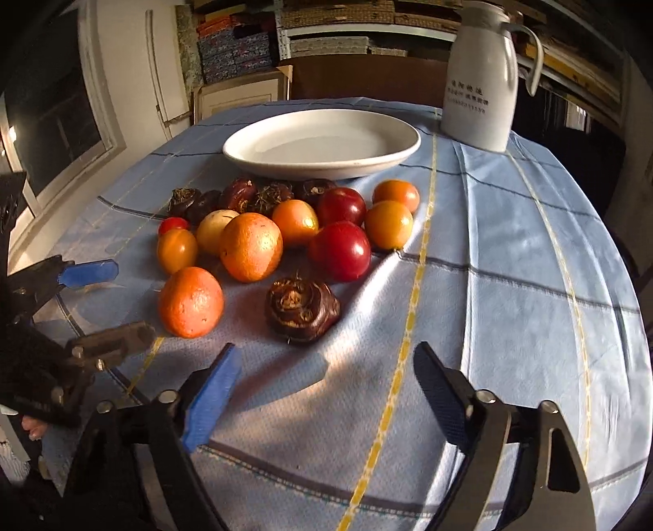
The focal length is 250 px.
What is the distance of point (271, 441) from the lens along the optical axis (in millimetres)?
105

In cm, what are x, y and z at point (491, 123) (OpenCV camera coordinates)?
(27.5, -26.1, 29.8)

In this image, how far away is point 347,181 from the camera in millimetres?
252

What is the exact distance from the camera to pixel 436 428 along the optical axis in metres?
0.104

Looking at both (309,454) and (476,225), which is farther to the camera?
(476,225)

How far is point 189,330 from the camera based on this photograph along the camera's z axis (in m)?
0.128

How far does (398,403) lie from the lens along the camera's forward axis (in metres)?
0.116

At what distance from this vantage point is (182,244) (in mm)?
167

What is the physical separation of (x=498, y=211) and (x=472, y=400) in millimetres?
233

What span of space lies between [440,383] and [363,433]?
0.166 feet

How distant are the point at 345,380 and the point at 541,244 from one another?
231mm

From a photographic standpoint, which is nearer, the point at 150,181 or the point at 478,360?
the point at 478,360

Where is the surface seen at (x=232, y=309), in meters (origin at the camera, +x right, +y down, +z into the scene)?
(-0.065, 0.021, 0.161)

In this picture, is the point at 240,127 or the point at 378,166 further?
the point at 240,127

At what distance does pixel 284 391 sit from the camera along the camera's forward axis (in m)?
0.122

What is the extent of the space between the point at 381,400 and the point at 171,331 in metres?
0.128

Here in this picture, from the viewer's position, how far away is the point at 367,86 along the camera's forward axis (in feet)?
3.011

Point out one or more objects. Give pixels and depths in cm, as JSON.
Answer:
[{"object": "plate", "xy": [323, 140], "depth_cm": 32.7}, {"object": "red fruit", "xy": [340, 250], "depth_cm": 15.1}, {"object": "dark bulb", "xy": [302, 308], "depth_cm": 13.7}]
